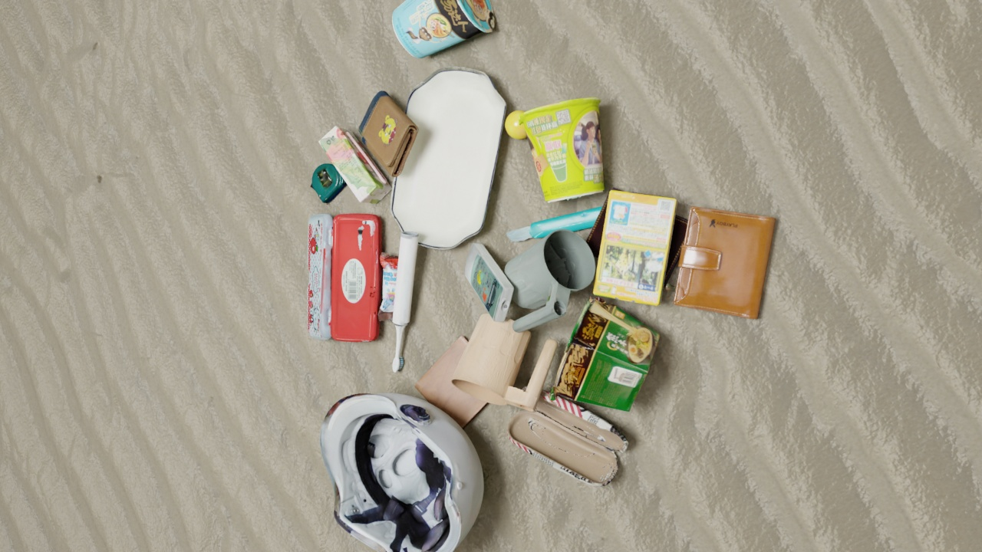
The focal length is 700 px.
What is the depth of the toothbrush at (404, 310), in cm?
106.0
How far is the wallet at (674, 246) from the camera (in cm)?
93.9
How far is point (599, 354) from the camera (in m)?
0.853
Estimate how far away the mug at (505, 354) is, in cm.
96.7
